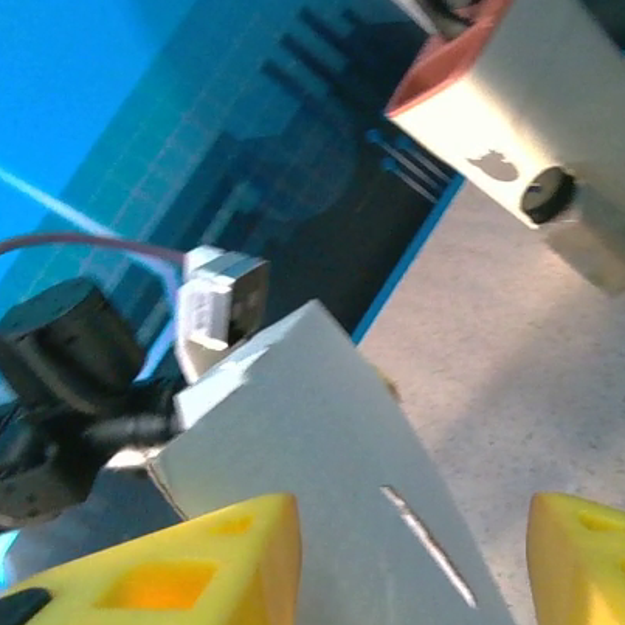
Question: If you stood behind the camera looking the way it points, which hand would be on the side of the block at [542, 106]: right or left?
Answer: right

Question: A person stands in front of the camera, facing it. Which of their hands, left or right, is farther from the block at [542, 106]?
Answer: right

